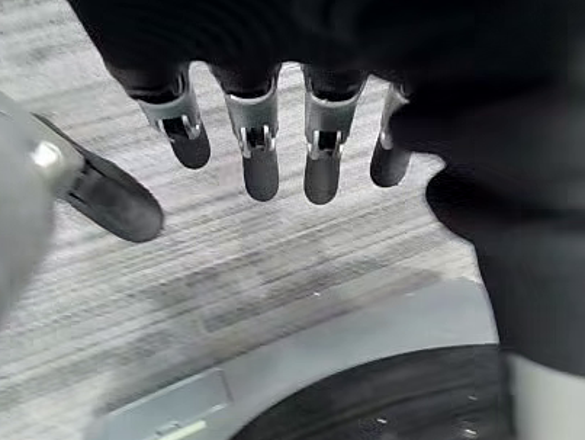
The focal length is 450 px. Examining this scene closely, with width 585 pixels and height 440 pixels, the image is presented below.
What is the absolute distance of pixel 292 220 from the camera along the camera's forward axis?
0.577 metres

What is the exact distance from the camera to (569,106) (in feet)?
0.160

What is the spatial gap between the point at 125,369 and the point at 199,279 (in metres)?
0.138

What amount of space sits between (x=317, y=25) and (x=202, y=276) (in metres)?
0.506

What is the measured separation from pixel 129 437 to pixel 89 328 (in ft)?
0.443

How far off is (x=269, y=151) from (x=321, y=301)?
44.6 cm

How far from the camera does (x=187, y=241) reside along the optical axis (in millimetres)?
544

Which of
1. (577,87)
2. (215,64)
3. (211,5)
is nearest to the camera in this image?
(577,87)

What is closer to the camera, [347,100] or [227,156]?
[347,100]

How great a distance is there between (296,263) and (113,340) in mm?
238

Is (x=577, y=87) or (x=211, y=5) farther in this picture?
(x=211, y=5)

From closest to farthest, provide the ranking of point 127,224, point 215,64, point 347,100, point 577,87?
point 577,87 < point 215,64 < point 347,100 < point 127,224

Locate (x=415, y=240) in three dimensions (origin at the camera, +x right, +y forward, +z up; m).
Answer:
(0.170, 0.626, -0.029)

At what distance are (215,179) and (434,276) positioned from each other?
0.333m

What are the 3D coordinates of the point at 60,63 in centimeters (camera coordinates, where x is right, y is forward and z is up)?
(-23.7, 48.7, 15.9)

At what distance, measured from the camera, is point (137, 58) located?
0.095 metres

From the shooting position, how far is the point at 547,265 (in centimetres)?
6.0

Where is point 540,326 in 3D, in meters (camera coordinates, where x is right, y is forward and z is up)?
(0.037, 0.066, -0.016)

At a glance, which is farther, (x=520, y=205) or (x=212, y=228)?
(x=212, y=228)

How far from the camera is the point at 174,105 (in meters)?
0.142

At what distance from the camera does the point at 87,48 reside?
49.2 centimetres

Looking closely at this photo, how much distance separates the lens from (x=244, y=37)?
8.1 cm

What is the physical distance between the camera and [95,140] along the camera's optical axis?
504 millimetres
